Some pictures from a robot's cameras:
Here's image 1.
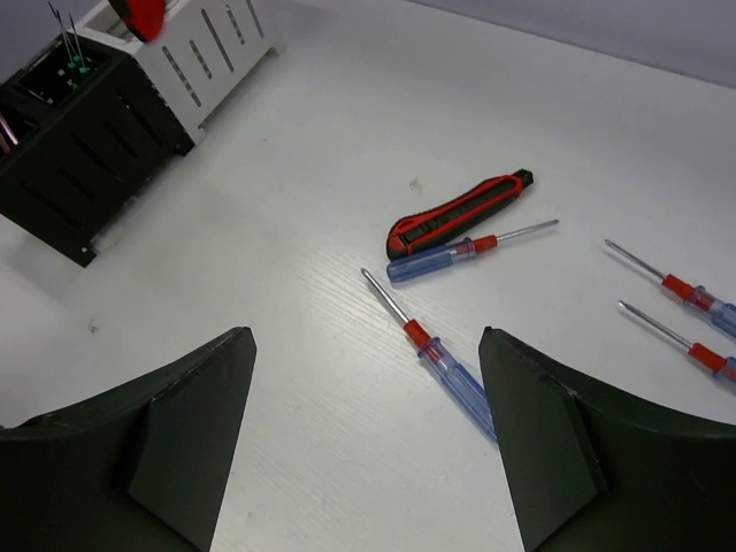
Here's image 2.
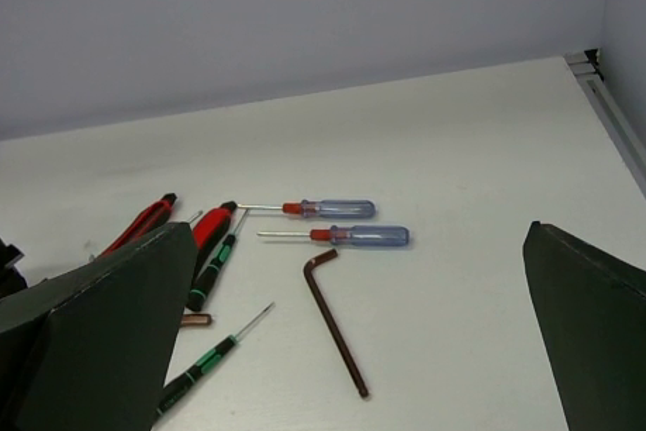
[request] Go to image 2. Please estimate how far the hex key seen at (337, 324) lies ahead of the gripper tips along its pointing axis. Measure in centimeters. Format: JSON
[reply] {"value_cm": 13.2}
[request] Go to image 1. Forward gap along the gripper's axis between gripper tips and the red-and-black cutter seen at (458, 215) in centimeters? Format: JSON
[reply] {"value_cm": 23.8}
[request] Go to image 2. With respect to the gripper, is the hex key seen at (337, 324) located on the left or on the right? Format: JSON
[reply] {"value": "left"}
